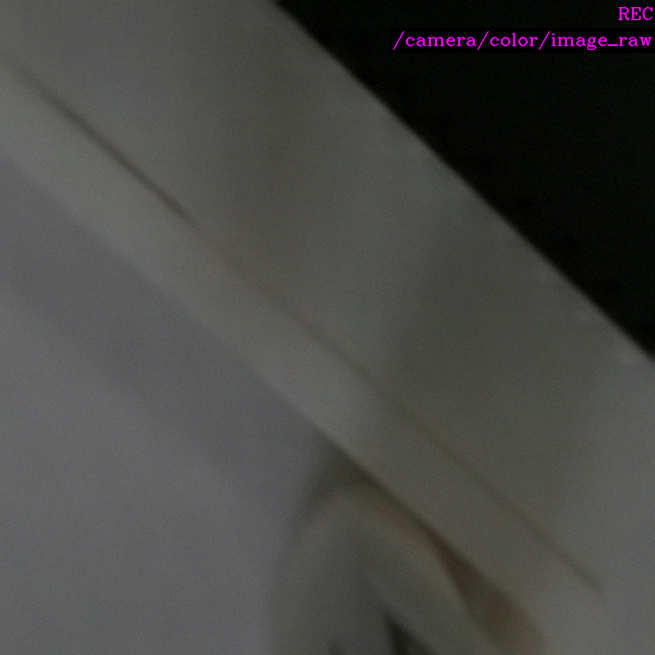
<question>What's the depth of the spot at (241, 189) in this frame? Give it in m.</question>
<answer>0.115 m</answer>
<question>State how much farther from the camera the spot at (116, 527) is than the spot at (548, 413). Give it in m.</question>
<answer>0.024 m</answer>
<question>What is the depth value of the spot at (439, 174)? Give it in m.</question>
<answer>0.115 m</answer>
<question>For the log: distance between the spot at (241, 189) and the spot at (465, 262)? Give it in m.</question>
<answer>0.032 m</answer>
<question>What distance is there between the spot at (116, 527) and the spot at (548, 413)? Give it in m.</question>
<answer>0.073 m</answer>
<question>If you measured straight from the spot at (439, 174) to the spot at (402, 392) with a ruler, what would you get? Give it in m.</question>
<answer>0.018 m</answer>
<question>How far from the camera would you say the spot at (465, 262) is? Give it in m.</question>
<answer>0.116 m</answer>
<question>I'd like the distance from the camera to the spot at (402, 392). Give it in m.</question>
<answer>0.117 m</answer>
